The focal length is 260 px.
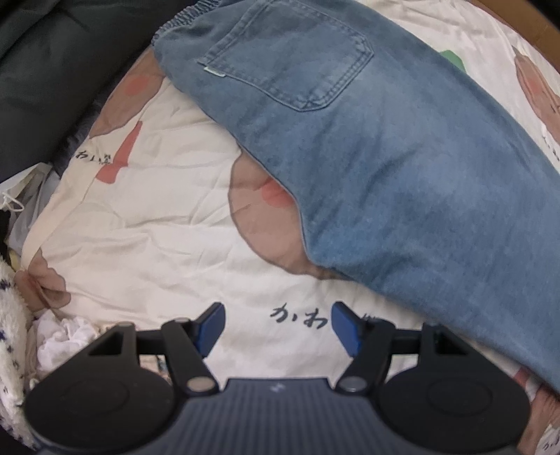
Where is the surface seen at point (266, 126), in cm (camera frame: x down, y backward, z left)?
(-10.4, -21.6, 0.9)

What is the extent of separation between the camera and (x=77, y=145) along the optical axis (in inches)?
11.09

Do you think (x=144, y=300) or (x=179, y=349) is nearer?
(x=179, y=349)

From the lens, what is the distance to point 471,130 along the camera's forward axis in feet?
0.650

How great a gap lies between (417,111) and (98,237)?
14.32 inches

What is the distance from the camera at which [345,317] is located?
0.113 m

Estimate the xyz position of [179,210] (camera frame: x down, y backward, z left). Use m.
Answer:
(-0.030, -0.235, 0.095)

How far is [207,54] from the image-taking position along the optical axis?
220 millimetres

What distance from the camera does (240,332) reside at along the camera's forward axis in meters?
0.212

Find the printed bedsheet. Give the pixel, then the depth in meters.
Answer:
[139, 217], 0.239 meters

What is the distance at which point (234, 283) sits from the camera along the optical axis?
0.715 feet

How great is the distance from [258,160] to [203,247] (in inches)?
3.62

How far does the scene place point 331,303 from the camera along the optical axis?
0.208 m

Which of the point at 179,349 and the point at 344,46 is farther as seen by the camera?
the point at 344,46

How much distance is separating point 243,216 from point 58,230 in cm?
24.6

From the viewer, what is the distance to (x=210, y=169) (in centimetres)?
23.9

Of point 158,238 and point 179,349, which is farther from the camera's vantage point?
point 158,238

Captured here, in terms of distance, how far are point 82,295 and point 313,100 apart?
0.323 meters

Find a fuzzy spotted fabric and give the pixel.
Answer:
(8, 315)
